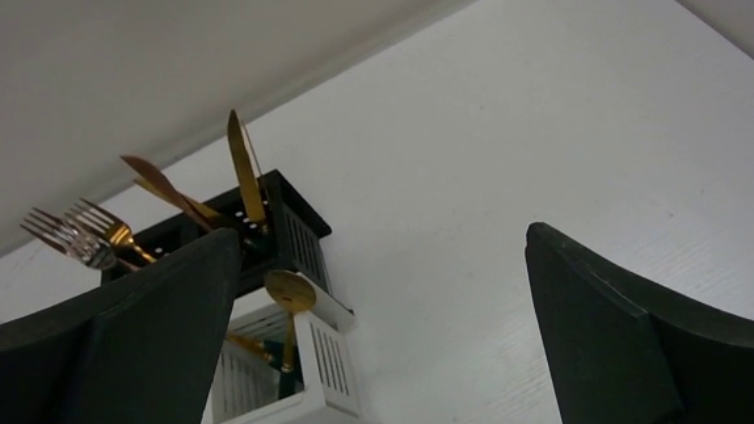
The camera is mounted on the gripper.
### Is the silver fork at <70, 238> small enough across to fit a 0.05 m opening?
Yes.

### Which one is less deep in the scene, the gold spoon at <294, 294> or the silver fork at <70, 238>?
Looks like the gold spoon.

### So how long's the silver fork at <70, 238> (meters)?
About 0.084 m.

